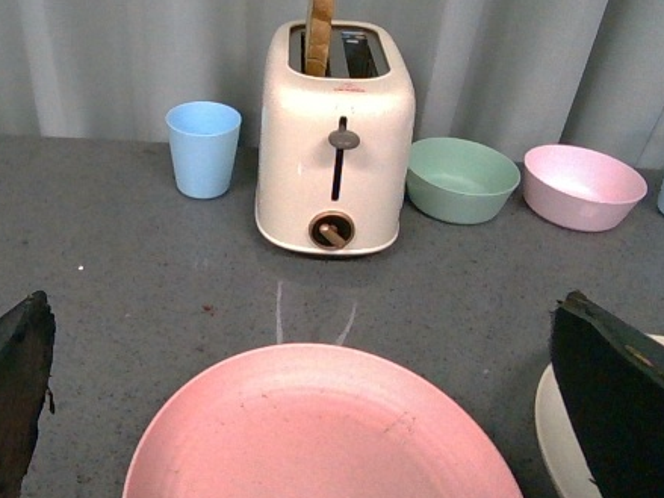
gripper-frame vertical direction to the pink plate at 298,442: Down.
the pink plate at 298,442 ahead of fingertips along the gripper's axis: 7.3 in.
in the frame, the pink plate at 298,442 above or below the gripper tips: Below.
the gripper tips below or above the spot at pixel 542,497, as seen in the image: Above.
